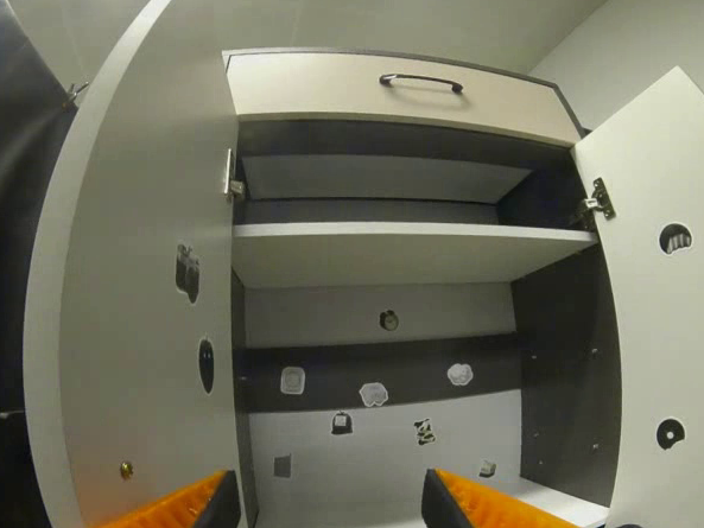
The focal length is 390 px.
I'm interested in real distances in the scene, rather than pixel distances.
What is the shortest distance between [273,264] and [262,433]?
0.30 metres

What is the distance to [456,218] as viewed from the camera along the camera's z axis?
0.70m

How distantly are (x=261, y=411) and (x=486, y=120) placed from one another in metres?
0.58

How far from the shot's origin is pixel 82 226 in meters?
0.09

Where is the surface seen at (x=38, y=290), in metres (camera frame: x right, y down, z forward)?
(-0.088, 0.005, 0.080)

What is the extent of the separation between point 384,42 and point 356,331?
151.2 centimetres

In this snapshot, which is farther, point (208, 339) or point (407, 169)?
point (407, 169)

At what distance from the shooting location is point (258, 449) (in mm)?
513

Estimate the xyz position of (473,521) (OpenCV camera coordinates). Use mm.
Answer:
(40, 89, 88)

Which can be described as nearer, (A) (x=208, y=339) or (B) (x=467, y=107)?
(A) (x=208, y=339)

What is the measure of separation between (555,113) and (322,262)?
448 mm

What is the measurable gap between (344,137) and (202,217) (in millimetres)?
274

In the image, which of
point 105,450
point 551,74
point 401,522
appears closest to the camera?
point 105,450

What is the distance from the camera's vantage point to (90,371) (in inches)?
3.57

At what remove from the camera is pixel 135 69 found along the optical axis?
11.9cm

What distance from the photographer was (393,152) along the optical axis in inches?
19.83

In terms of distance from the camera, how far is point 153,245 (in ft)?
0.51

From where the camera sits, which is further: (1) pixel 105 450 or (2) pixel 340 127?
(2) pixel 340 127

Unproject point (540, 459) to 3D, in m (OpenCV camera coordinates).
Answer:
(0.337, 0.369, 0.515)

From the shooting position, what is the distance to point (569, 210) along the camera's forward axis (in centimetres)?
50.2

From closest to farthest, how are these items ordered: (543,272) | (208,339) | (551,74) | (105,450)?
(105,450)
(208,339)
(543,272)
(551,74)

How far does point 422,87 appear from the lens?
0.45 metres

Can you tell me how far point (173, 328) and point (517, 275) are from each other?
597 millimetres
